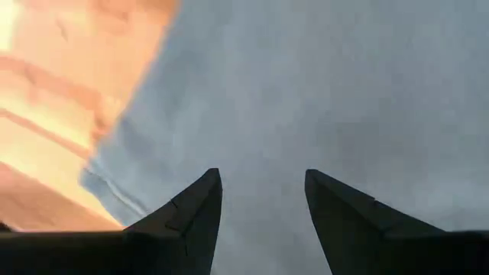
Prompt: what's the side-to-side gap from the fingers to the cloth near (335, 86)
Report lengths in inches. Count right as positive.
Response: 1.5

Prompt: I want to know how far the cloth near (335, 86) is from the camera. Report lengths in inches.
Response: 5.0

